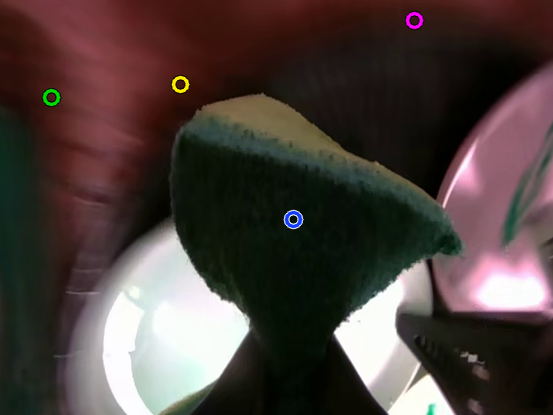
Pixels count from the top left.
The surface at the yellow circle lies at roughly 165 millimetres from the camera.
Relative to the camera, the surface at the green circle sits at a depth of 152 millimetres.
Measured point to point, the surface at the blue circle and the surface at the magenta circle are 160 millimetres apart.
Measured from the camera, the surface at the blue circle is 77 millimetres away.
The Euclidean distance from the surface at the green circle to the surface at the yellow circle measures 51 millimetres.
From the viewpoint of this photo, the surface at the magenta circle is 185 millimetres away.
